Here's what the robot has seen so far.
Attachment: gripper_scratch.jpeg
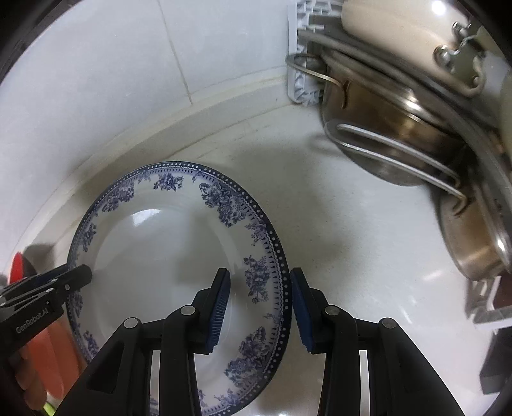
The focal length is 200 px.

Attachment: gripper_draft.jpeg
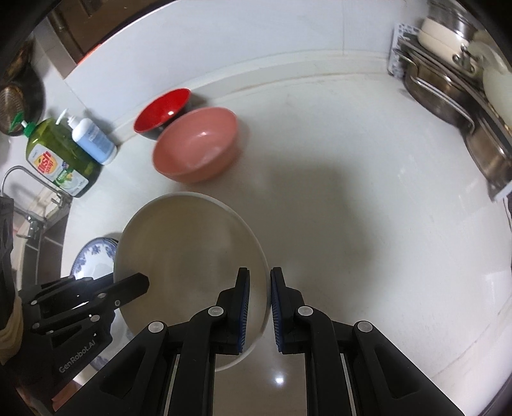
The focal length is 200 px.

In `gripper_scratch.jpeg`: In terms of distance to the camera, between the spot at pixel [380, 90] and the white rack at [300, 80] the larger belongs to the white rack at [300, 80].
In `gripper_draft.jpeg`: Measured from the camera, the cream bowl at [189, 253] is 16.0 centimeters away.
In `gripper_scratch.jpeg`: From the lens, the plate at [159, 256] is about 13.4 centimeters away.
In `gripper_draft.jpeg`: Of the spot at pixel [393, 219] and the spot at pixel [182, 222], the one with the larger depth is the spot at pixel [393, 219].
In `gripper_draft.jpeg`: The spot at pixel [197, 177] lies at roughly 22.7 centimeters from the camera.
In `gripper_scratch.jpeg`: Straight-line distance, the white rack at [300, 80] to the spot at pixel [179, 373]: 29.1 centimeters.
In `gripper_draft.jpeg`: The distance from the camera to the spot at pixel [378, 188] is 21.3 centimeters.
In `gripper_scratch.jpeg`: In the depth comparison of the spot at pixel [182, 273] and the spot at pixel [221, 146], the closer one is the spot at pixel [182, 273].
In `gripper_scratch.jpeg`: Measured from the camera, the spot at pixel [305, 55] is 16.0 centimeters away.
